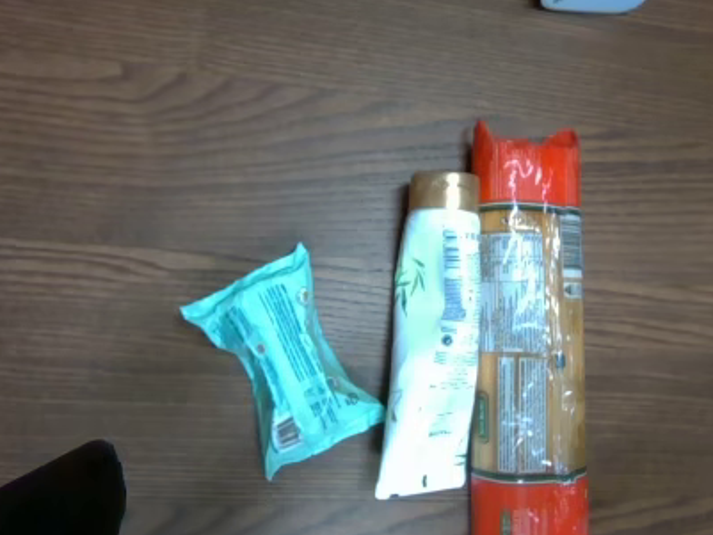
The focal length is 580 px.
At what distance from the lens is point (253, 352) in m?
0.356

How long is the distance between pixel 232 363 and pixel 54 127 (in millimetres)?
190

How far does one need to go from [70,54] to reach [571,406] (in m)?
0.404

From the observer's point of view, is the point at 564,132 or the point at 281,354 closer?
the point at 281,354

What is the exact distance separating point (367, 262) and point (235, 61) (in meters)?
0.166

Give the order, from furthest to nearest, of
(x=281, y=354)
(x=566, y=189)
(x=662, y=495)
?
1. (x=662, y=495)
2. (x=566, y=189)
3. (x=281, y=354)

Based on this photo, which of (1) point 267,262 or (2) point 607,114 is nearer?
(1) point 267,262

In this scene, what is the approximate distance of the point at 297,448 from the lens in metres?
0.368

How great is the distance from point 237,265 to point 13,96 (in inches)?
6.93

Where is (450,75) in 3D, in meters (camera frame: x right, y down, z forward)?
(0.071, -0.144, 0.428)

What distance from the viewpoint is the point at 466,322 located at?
0.364 m

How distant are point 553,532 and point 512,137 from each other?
27.9 cm

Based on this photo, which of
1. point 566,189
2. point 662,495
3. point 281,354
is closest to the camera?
point 281,354

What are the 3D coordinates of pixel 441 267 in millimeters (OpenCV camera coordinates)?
(55, 0, 368)

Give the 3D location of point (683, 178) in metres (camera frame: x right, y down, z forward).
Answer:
(0.266, -0.072, 0.444)

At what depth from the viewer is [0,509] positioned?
0.074 m

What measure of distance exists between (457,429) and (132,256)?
24.0cm

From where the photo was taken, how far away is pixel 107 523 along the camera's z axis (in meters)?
0.095

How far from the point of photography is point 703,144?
449 millimetres

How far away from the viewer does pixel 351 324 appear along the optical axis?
399 mm

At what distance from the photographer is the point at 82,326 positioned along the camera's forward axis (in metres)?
0.380

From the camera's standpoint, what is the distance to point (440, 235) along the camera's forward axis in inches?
14.53

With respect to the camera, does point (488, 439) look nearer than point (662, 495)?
Yes
